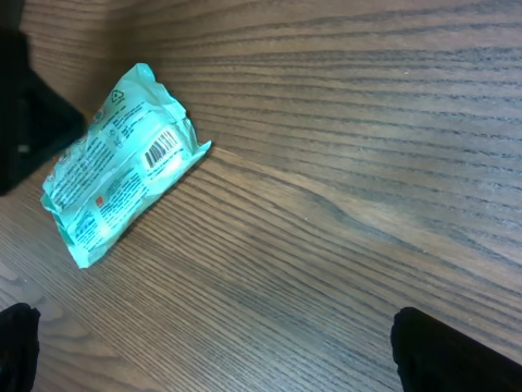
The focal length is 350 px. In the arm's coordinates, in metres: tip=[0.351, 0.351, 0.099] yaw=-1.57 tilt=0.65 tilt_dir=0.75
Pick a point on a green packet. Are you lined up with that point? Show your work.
Green packet: pixel (122, 164)
Where the gripper would land if it went straight down: (316, 265)
Gap right in the picture ≈ -0.121 m
Gap up in the picture ≈ 0.058 m
Picture right, in the arm's axes = (cos(yaw), sin(yaw)) = (cos(-1.57), sin(-1.57)) = (0.001, -1.000)
Picture up, in the arm's axes = (-sin(yaw), cos(yaw)) = (1.000, 0.001)
Move = gap right * picture right + gap up * picture up = -0.121 * (0.001, -1.000) + 0.058 * (1.000, 0.001) = (0.058, 0.121) m
Goal = tip + move = (0.351, 0.351) + (0.058, 0.121) = (0.409, 0.472) m
Length of the move = sqrt(0.058^2 + 0.121^2) = 0.134 m
Lined up (within 0.02 m)? 0.134 >= 0.02, so no
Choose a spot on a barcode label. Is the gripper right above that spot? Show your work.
Barcode label: pixel (165, 143)
Where the gripper would land if it went straight down: (316, 265)
Gap right in the picture ≈ -0.087 m
Gap up in the picture ≈ 0.070 m
Picture right, in the arm's axes = (cos(yaw), sin(yaw)) = (cos(-1.57), sin(-1.57)) = (0.001, -1.000)
Picture up, in the arm's axes = (-sin(yaw), cos(yaw)) = (1.000, 0.001)
Move = gap right * picture right + gap up * picture up = -0.087 * (0.001, -1.000) + 0.070 * (1.000, 0.001) = (0.070, 0.087) m
Goal = tip + move = (0.351, 0.351) + (0.070, 0.087) = (0.421, 0.438) m
Length of the move = sqrt(0.070^2 + 0.087^2) = 0.112 m
Lined up (within 0.02 m)? 0.112 >= 0.02, so no
